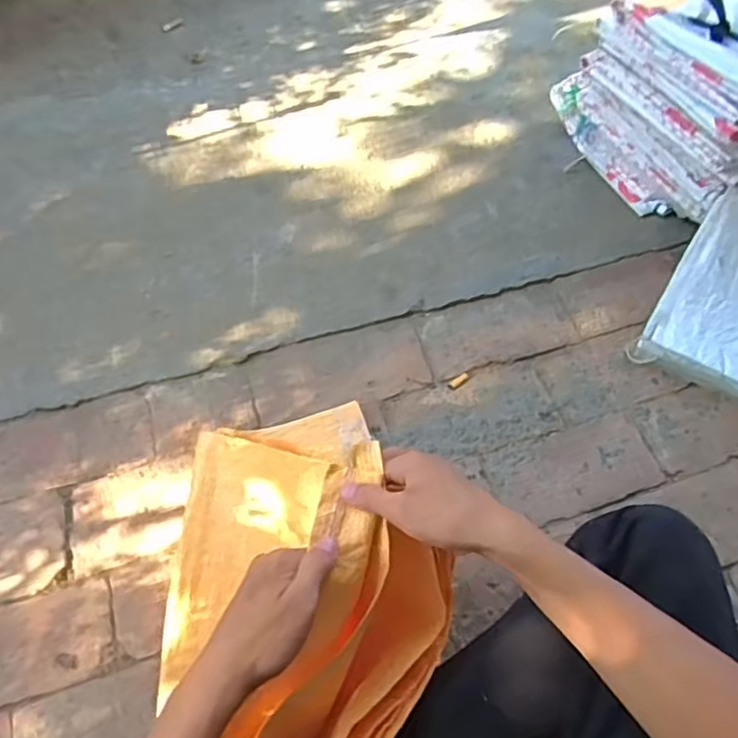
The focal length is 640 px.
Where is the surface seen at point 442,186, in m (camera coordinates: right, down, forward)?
(0.110, -0.268, 0.943)

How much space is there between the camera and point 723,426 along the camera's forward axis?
0.744 m

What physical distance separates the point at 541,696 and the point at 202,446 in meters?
0.363

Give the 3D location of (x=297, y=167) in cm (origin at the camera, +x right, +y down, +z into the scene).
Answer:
(-10.6, -30.4, 97.5)

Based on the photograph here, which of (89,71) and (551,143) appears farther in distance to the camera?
(89,71)

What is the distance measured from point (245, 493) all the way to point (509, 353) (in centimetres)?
38.6

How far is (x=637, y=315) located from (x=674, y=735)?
1.829ft

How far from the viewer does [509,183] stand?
0.952 metres

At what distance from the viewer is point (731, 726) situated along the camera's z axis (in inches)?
14.30

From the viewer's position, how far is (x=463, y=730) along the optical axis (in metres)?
0.524

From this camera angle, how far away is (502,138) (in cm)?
100.8

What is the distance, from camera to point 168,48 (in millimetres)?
1203

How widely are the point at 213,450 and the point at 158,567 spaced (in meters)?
0.159

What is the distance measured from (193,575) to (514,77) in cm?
95.4

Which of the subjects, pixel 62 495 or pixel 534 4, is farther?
pixel 534 4

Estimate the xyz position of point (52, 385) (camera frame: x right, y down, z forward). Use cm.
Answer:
(-37.2, 2.0, 77.0)

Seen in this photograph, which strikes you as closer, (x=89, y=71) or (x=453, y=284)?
(x=453, y=284)

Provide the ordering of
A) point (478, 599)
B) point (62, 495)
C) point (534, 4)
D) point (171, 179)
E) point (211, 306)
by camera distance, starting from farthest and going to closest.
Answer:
point (534, 4), point (171, 179), point (211, 306), point (62, 495), point (478, 599)

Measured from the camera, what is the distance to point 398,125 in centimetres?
102.4

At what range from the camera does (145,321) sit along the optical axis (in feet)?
2.666

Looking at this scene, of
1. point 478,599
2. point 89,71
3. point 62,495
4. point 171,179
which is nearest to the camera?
point 478,599

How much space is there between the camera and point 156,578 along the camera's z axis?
654mm

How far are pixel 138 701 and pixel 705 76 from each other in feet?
3.064
